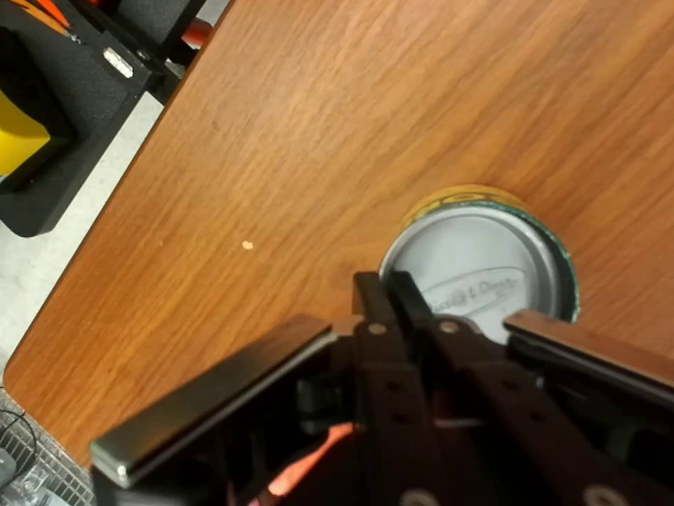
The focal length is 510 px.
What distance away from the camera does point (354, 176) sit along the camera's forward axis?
23.3cm

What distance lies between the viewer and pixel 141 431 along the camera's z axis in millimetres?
86

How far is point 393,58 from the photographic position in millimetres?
218

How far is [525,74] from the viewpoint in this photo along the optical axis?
210mm

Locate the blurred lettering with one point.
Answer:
(484, 289)

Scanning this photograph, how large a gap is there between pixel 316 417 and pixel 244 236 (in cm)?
14.8

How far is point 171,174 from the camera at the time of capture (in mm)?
252

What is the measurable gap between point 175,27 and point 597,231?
24.2 centimetres

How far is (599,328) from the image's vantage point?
225mm

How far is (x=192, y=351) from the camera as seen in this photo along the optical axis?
0.27 m

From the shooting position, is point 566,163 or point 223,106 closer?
point 566,163

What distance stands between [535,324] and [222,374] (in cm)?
7.5

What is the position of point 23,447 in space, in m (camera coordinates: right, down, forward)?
(-0.759, 0.472, 1.194)

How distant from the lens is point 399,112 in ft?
0.73

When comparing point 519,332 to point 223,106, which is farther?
point 223,106

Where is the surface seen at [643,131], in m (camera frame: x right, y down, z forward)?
(0.116, -0.046, 0.206)

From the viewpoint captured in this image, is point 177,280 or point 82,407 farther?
point 82,407

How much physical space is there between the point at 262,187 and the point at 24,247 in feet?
3.94
